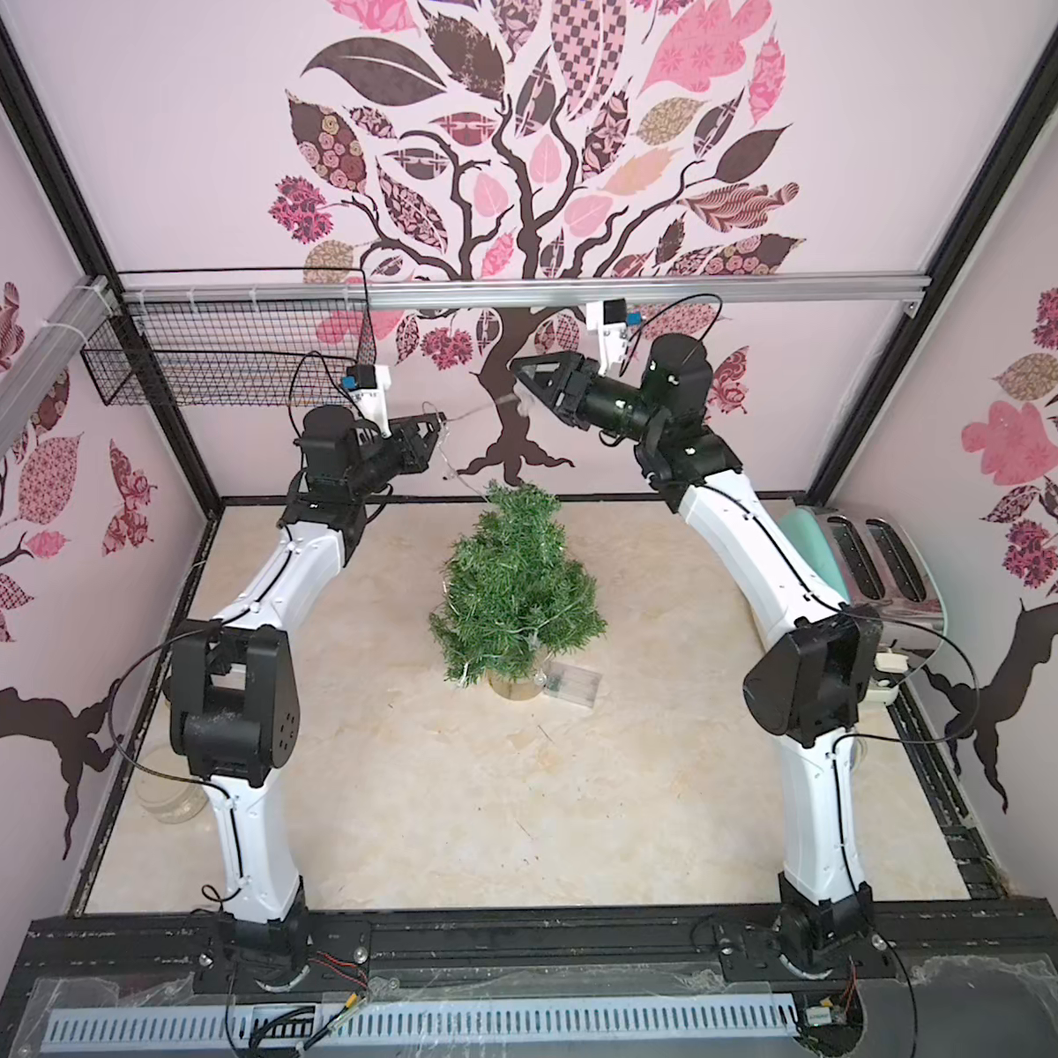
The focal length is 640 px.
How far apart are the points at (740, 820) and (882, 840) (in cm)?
17.9
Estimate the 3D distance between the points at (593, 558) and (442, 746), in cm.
43.5
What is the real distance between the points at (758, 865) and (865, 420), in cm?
76.3
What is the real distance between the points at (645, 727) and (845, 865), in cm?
33.1
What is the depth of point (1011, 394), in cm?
83.0
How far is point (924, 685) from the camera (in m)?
0.997
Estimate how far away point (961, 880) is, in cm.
80.8
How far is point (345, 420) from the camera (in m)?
0.713
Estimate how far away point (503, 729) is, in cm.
94.1
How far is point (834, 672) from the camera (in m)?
0.595
